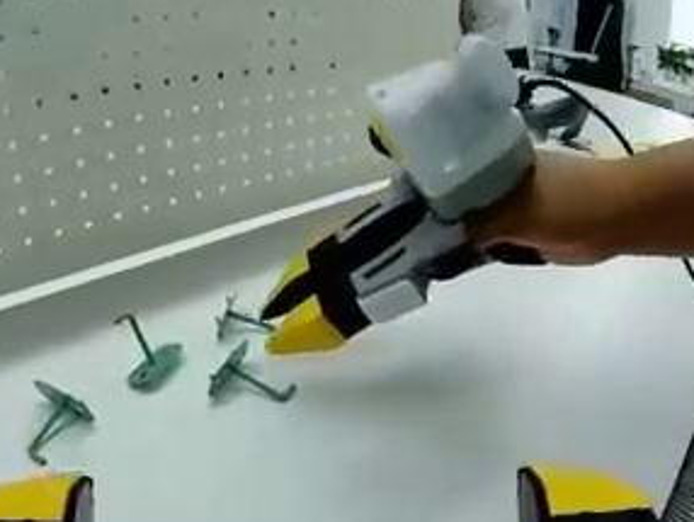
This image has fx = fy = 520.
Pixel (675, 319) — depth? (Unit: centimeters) 39.9 centimeters
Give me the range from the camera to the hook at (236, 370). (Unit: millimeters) 309 millimeters
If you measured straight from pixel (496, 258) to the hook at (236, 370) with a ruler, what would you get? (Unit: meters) 0.171 meters
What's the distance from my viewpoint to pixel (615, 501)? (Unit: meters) 0.090 meters
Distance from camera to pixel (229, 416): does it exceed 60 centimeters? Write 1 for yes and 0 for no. 0
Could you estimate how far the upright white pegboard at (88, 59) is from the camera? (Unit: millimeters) 313 millimeters
